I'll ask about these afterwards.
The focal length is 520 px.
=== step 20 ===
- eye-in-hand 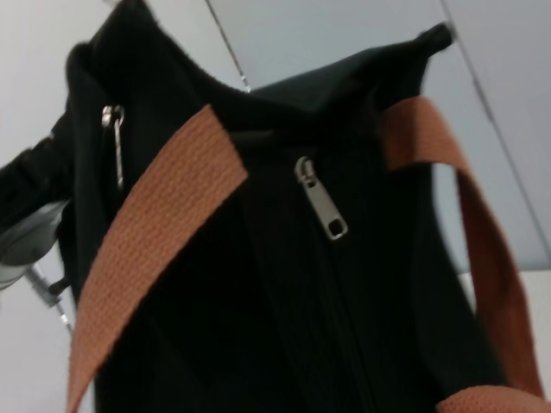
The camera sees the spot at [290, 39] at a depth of 669 millimeters.
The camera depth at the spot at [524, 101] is 460 millimeters.
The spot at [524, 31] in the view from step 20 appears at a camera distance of 441 millimeters.
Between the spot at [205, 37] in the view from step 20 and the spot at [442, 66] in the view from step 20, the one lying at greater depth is the spot at [205, 37] in the view from step 20.
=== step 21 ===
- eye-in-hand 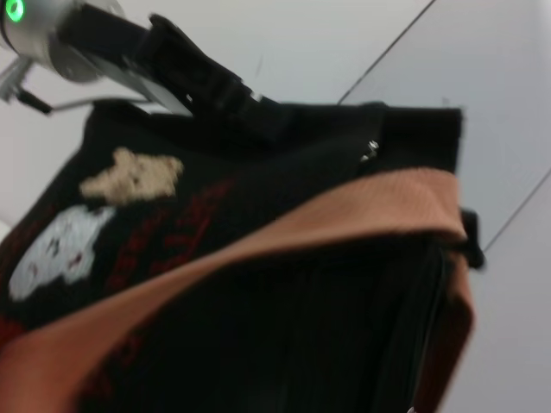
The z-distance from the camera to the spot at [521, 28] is 773 millimeters.
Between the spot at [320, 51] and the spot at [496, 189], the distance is 337 millimeters.
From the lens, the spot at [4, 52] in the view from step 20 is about 678 millimeters away.
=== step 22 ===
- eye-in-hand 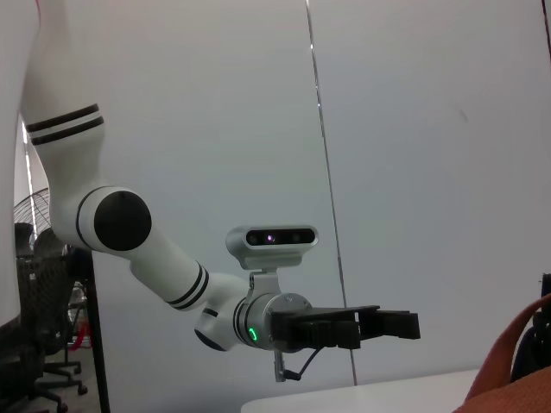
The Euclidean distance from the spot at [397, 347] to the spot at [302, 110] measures 407 millimeters.
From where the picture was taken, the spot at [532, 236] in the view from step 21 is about 580 millimeters away.
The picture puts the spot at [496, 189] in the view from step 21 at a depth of 635 millimeters.
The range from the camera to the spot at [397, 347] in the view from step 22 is 834 millimeters.
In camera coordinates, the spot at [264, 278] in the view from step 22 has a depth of 570 millimeters.
